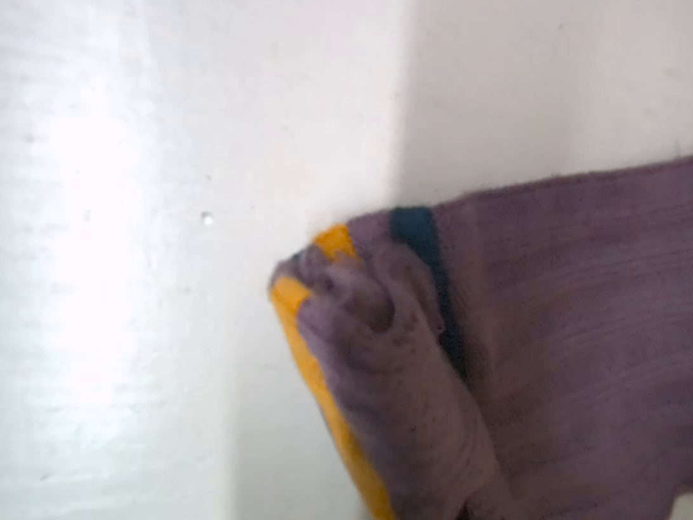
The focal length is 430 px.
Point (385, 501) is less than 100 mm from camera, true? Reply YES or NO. YES
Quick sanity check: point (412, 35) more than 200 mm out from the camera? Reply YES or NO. NO
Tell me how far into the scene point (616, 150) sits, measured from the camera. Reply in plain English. Depth: 98 mm.
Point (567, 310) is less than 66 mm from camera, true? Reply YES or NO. NO
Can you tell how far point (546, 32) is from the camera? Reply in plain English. 92 mm.
